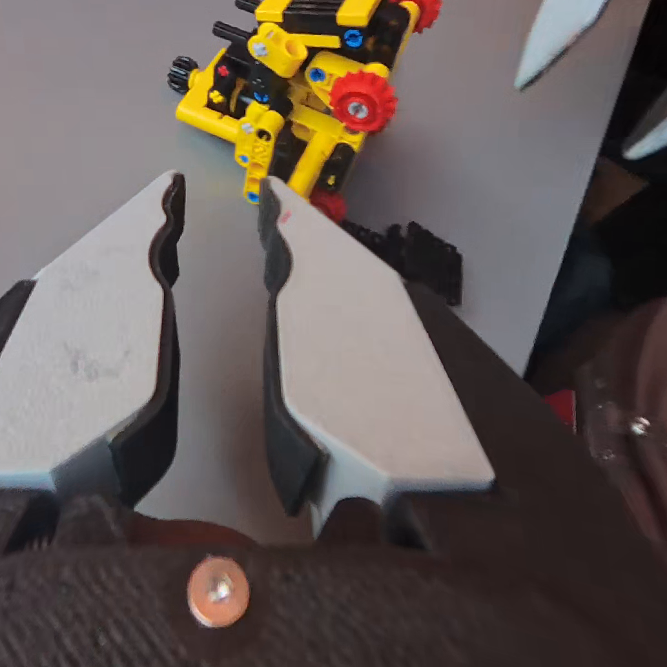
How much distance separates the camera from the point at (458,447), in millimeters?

about 76 mm

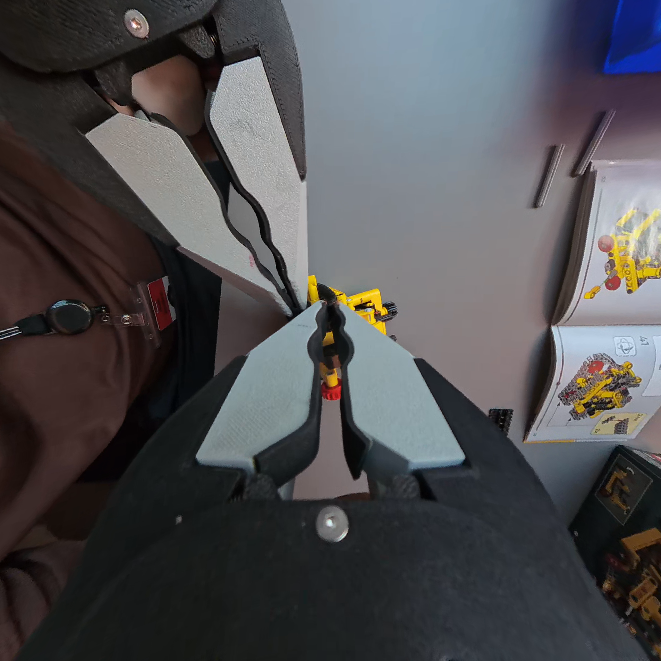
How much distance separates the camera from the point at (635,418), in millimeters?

about 252 mm

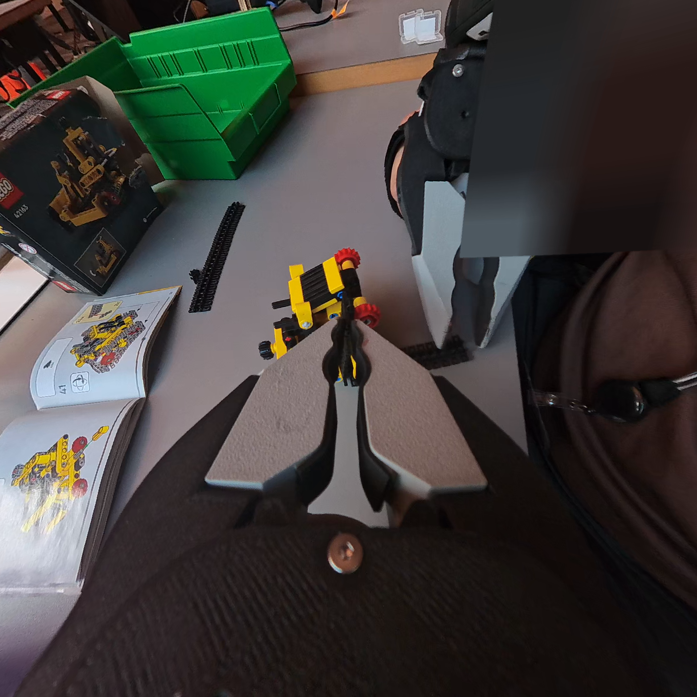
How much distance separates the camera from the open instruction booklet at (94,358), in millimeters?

about 241 mm

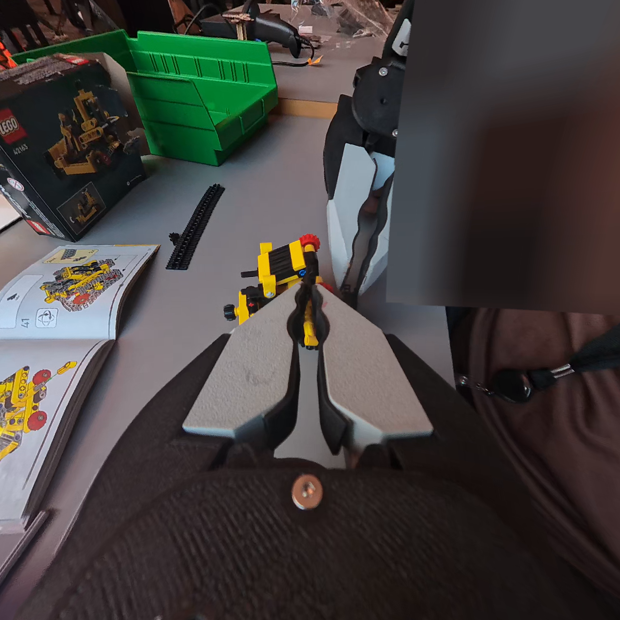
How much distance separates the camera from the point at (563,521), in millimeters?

about 208 mm

